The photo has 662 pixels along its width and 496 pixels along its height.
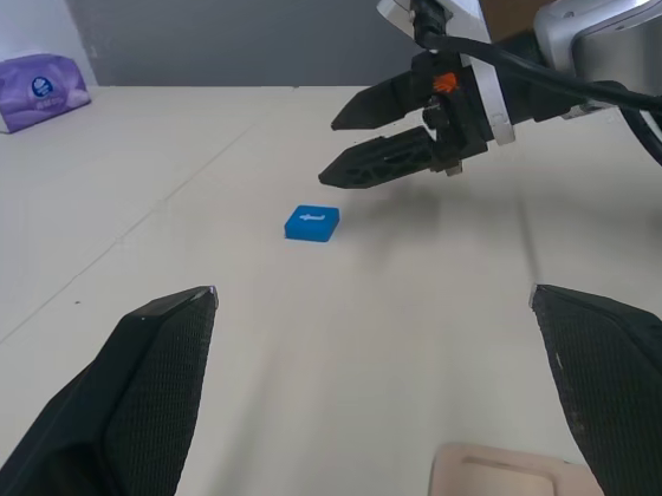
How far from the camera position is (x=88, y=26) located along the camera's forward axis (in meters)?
0.831

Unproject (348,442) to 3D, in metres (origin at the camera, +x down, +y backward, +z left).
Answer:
(0.086, -0.203, -0.008)

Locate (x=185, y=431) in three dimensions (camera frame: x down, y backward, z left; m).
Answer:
(0.033, -0.082, 0.026)

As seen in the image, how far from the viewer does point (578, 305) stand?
0.084 meters

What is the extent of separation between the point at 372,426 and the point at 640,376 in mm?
156

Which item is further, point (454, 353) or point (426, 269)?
point (426, 269)

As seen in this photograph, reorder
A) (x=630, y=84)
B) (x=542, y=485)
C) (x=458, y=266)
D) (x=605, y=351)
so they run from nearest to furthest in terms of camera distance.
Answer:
1. (x=605, y=351)
2. (x=542, y=485)
3. (x=630, y=84)
4. (x=458, y=266)

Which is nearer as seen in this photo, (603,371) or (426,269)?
(603,371)

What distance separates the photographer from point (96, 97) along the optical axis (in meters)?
0.763

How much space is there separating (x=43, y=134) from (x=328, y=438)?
62.1 cm

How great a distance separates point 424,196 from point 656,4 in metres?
0.195

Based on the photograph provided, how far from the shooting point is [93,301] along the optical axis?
0.305m

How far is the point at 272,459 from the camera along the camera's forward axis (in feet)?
0.651

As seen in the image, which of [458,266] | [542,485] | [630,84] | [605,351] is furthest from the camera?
[458,266]

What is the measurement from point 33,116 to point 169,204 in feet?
1.265

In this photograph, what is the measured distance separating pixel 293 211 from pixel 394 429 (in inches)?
7.76

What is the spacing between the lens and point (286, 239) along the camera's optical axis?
34.9cm

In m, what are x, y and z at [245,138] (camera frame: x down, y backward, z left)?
(-0.126, -0.540, 0.099)

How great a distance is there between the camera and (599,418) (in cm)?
7.7

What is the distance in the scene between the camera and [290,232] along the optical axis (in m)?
0.347

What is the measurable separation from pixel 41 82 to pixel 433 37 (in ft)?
2.073

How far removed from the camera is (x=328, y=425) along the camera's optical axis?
8.30 inches

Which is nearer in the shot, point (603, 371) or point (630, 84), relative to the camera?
point (603, 371)
